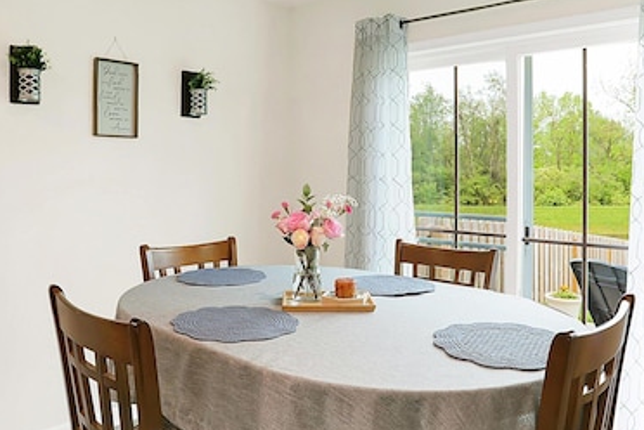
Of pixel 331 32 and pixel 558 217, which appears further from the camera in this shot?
pixel 331 32

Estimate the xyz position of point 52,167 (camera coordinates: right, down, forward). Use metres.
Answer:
(-1.35, -0.24, 2.91)

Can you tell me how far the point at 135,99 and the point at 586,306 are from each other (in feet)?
8.40

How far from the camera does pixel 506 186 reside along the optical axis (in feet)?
10.4

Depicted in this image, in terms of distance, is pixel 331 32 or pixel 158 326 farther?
pixel 331 32

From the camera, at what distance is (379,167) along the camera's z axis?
348 centimetres

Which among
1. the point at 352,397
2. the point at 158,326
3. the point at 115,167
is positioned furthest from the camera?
the point at 115,167

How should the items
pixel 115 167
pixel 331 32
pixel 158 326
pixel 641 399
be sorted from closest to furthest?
pixel 158 326 < pixel 641 399 < pixel 115 167 < pixel 331 32

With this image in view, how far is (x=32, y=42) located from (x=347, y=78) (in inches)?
73.0

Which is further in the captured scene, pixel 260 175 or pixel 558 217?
pixel 260 175

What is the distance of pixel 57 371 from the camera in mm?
2999

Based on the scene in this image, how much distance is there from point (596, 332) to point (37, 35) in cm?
270

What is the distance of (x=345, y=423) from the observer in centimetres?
138

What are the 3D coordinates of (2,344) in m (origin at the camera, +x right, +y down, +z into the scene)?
(-1.51, 0.60, 2.80)

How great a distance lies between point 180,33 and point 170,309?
2018 mm

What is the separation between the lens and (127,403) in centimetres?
140

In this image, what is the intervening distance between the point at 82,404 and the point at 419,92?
2604 mm

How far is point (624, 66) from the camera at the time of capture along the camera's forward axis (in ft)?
9.19

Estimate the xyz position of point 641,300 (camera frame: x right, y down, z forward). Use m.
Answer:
(1.36, 0.36, 2.64)

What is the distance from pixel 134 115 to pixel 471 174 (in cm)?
189

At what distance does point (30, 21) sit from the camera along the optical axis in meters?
2.76

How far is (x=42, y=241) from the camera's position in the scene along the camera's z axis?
9.51ft

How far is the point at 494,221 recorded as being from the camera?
3.26m
